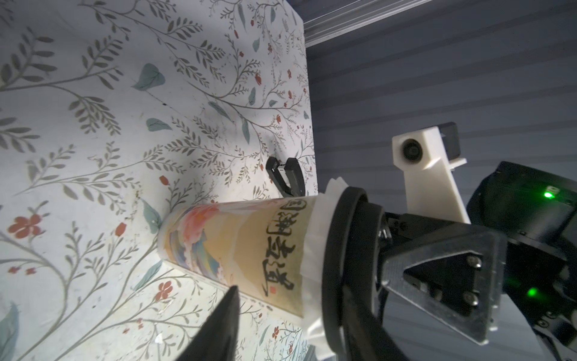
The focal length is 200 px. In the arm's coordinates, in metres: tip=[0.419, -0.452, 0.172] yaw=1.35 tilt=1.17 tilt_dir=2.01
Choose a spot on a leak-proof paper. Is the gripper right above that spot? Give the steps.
Leak-proof paper: pixel (315, 250)
Going straight down, the gripper lands at: (287, 295)
Offset right in the image ≈ 0.005 m
Offset up in the image ≈ 0.019 m
Image right, in the arm's axes = (cos(yaw), sin(yaw)) = (cos(1.35), sin(1.35)) = (0.219, 0.976)
Image up, in the arm's axes = (-sin(yaw), cos(yaw)) = (-0.976, 0.219)
Move = offset right * image right + offset up * image up = 0.005 * (0.219, 0.976) + 0.019 * (-0.976, 0.219) = (-0.017, 0.009) m
Target = tip + move = (0.419, -0.452) + (-0.017, 0.009) = (0.402, -0.443) m
Distance to move = sqrt((-0.017)^2 + 0.009^2) = 0.019 m
Lined up (within 0.02 m)? 0.019 < 0.02, so yes
